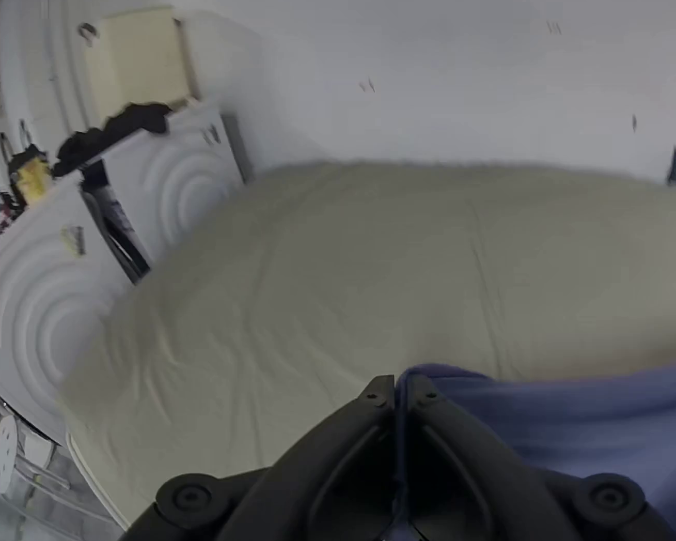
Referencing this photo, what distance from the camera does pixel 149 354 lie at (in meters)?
0.561

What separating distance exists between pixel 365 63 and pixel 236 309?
89.8 centimetres

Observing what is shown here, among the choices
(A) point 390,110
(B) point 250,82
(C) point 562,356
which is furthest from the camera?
(B) point 250,82

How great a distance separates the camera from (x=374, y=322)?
1.739ft

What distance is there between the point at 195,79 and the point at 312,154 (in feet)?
2.182

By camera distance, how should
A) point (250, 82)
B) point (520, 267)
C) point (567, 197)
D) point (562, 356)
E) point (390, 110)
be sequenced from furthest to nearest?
point (250, 82)
point (390, 110)
point (567, 197)
point (520, 267)
point (562, 356)

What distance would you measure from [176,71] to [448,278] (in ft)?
4.288

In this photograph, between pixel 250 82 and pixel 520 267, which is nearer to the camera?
pixel 520 267

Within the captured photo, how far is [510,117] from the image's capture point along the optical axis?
77.1 centimetres

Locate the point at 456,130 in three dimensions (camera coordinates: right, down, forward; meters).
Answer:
(0.400, -0.492, 0.890)

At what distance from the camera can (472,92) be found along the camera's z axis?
0.780 meters

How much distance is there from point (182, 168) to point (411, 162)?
0.837 metres

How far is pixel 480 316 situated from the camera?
1.581 feet

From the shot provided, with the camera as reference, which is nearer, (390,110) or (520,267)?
(520,267)

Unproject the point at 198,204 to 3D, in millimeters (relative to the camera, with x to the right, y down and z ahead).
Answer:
(-518, -228, 993)

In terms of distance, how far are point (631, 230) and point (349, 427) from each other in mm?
970

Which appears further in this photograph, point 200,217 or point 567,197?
point 200,217

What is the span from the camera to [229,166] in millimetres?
1106

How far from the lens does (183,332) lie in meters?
0.602

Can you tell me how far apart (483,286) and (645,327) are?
14.08 inches

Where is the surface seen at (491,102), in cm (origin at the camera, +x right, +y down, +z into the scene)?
(48.9, -56.3, 77.2)

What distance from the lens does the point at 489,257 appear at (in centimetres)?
60.4

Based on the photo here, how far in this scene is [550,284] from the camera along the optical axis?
49.1 cm
